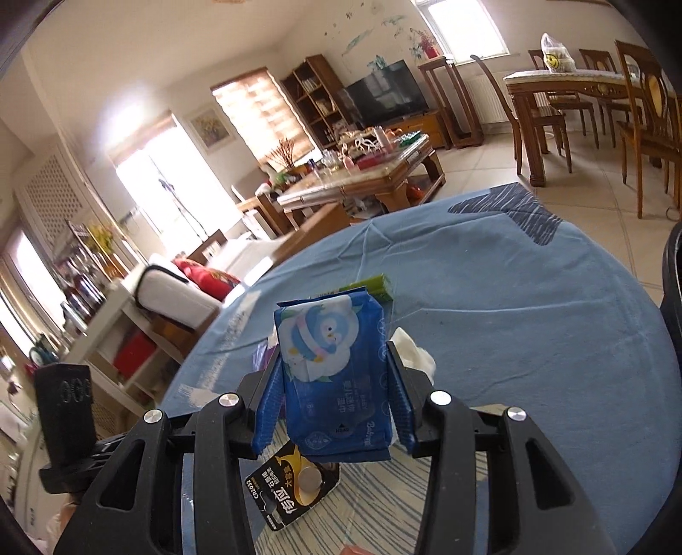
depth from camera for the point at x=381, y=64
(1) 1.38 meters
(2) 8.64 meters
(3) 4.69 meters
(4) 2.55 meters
4
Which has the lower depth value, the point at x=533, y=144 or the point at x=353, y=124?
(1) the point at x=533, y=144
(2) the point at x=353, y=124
1
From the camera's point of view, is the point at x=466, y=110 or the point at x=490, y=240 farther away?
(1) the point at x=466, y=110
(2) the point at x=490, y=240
1
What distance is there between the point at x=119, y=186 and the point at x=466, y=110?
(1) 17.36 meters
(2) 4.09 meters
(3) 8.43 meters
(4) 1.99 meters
2
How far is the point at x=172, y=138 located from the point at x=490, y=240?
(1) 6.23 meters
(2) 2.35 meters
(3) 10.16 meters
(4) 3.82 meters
4
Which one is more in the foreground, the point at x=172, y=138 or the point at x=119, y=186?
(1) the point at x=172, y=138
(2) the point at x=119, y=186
2
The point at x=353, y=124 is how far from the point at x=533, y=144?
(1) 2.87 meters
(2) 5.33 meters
1
